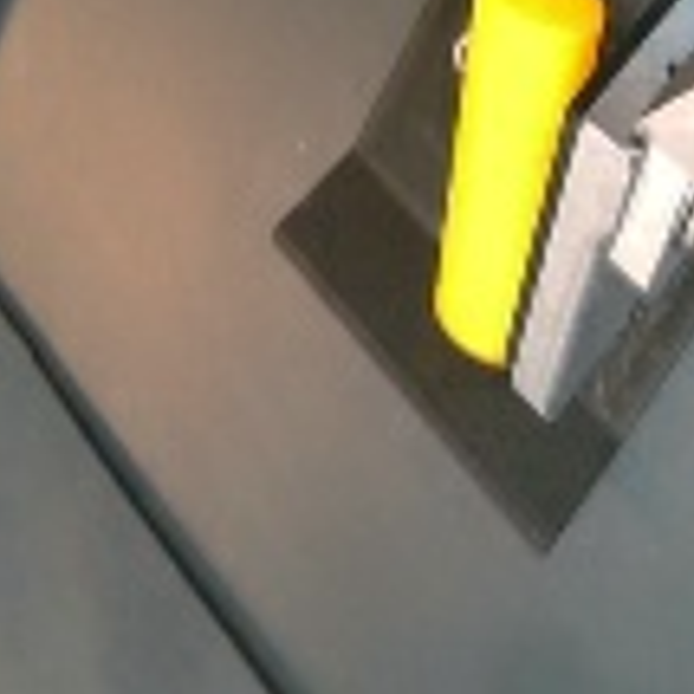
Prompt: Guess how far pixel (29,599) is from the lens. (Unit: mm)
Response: 403 millimetres

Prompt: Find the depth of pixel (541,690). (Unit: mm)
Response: 363 millimetres

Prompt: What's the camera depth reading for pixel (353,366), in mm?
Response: 381 millimetres

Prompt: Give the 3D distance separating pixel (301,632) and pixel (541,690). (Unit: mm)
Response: 94 millimetres

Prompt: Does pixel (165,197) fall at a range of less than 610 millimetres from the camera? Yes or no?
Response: Yes

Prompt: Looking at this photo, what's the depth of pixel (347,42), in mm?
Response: 369 millimetres

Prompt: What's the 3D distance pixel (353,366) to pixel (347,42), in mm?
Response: 90 millimetres

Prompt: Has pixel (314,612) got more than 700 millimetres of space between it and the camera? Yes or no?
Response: No

